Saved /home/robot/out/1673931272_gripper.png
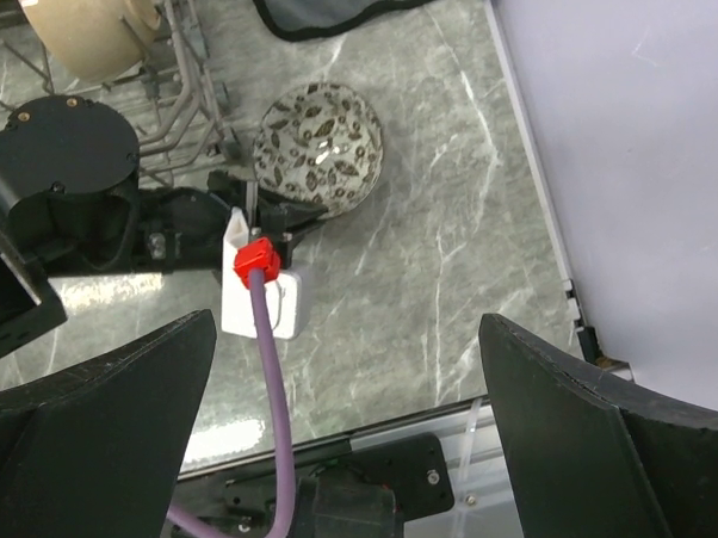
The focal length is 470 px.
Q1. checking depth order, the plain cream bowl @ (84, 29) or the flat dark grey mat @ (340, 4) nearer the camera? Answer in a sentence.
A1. In the depth comparison of the plain cream bowl @ (84, 29) and the flat dark grey mat @ (340, 4), the closer one is the plain cream bowl.

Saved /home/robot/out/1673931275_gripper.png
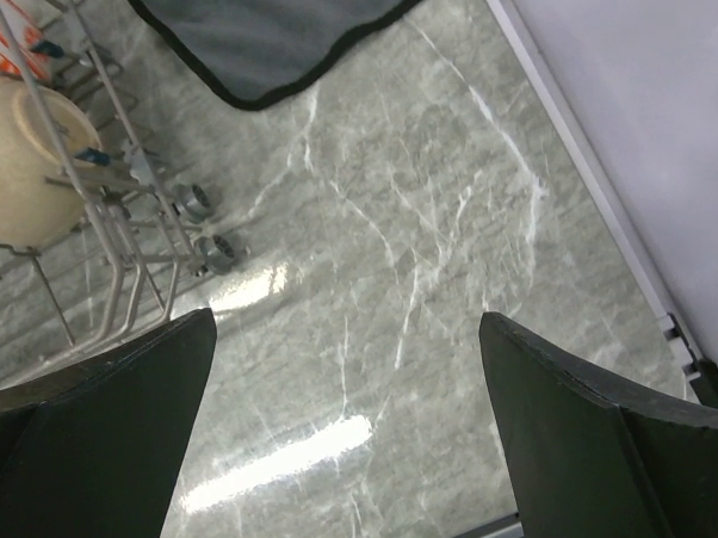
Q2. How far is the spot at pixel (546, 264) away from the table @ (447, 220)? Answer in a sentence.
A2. The direct distance between the spot at pixel (546, 264) and the table @ (447, 220) works out to 8.2 centimeters.

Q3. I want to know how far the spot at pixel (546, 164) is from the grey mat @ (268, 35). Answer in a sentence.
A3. Measured point to point, the spot at pixel (546, 164) and the grey mat @ (268, 35) are 24.6 centimeters apart.

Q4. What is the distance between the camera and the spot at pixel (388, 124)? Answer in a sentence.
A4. The estimated depth of the spot at pixel (388, 124) from the camera is 37.5 centimeters.

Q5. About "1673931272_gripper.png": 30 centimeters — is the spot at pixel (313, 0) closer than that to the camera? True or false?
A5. False.

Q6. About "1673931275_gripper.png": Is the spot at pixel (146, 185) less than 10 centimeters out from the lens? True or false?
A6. False.

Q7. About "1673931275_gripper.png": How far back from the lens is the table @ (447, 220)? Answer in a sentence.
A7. The table @ (447, 220) appears at a camera distance of 36.8 centimeters.

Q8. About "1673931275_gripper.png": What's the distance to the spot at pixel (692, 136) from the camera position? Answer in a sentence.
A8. The spot at pixel (692, 136) is at a depth of 26.3 centimeters.

